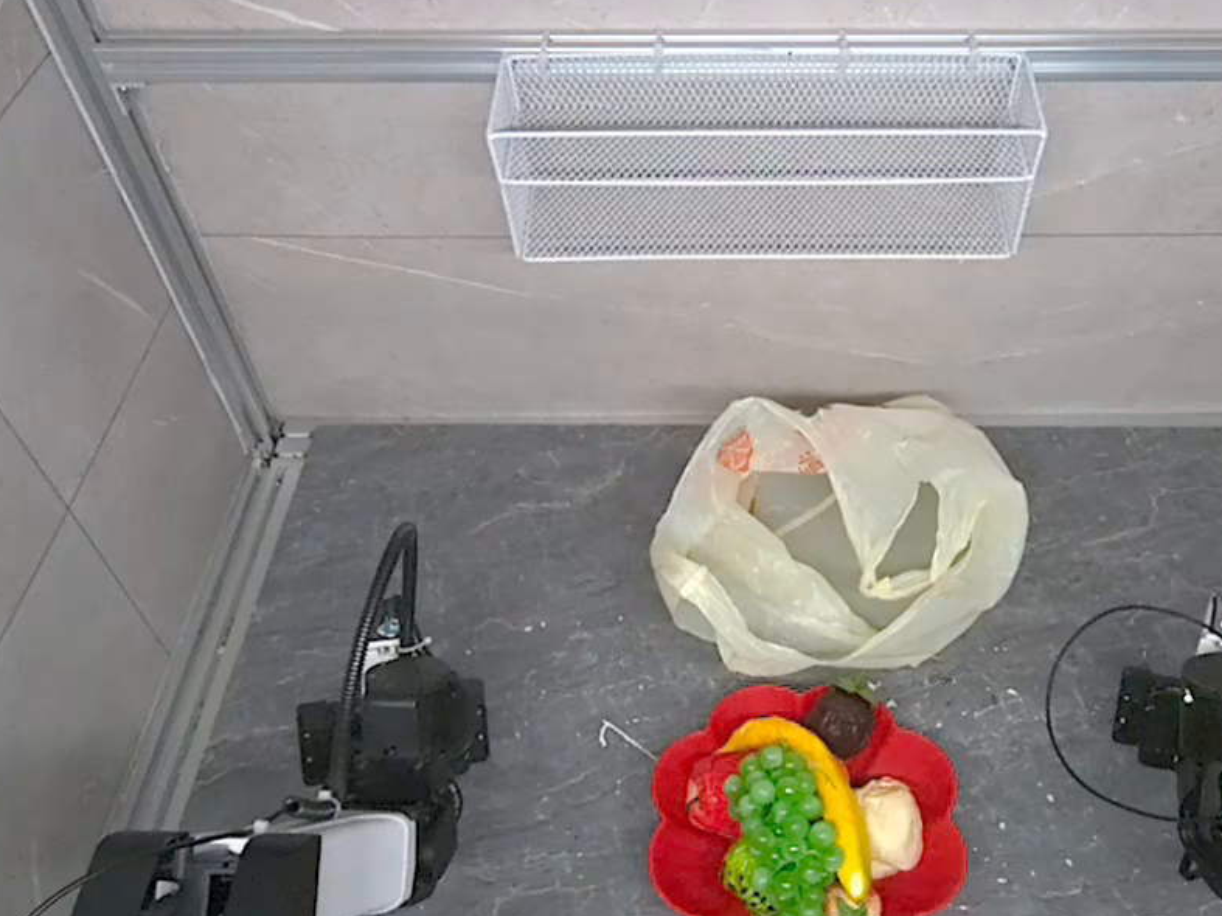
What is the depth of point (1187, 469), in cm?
119.6
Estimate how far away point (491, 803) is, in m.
0.964
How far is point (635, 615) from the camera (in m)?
1.070
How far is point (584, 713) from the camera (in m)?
1.012
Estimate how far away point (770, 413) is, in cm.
102.3
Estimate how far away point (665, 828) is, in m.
0.885
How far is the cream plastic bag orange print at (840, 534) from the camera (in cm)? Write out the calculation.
Endpoints: (651, 530), (1028, 537)
Physical size ≈ 33.4 cm
Apparent size = √((1028 - 651)² + (537 - 530)²) = 377 px
Focal length ≈ 1130 px
Depth = focal length × physical size / apparent size = 1130 × 33.4 / 377 = 100.1 cm
